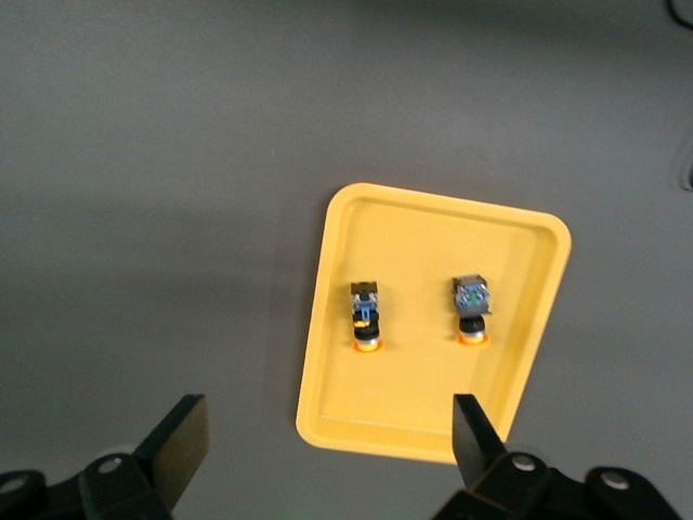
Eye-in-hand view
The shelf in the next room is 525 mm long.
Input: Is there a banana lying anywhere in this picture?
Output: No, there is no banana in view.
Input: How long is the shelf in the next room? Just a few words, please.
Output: 525 mm long
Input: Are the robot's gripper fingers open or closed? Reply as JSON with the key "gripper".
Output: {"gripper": "open"}
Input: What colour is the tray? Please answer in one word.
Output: Yellow
Input: The tray at (433, 233) less wide than 0.11 meters?
Output: no
